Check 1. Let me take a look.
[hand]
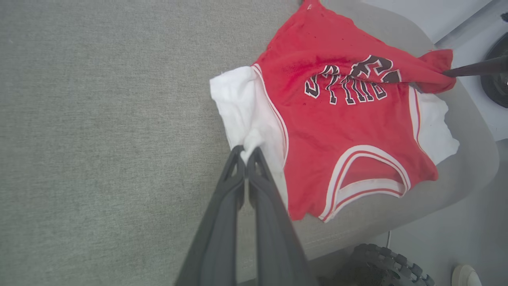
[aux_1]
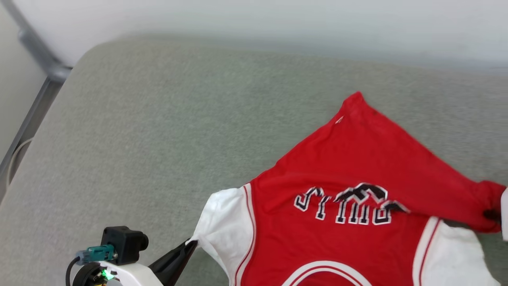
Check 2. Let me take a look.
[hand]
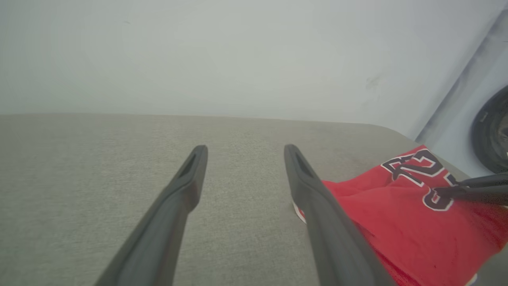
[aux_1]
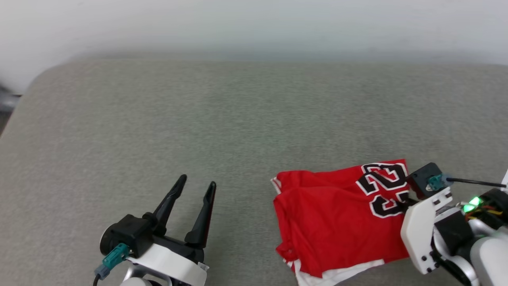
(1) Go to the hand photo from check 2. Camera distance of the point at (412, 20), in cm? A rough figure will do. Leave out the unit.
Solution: 66
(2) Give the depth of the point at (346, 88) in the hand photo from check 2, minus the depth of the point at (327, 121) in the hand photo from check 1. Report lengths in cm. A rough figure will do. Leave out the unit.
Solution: 48
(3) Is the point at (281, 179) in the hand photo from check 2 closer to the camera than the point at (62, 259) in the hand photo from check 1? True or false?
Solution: false
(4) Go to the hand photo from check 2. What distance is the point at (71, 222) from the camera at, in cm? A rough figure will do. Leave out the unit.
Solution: 18
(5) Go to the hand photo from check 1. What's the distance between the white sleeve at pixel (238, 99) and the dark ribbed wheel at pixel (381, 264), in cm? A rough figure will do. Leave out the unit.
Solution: 52
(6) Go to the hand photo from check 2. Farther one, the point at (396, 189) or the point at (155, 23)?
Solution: point at (155, 23)
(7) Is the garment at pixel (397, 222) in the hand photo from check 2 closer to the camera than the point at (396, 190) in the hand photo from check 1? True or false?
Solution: true
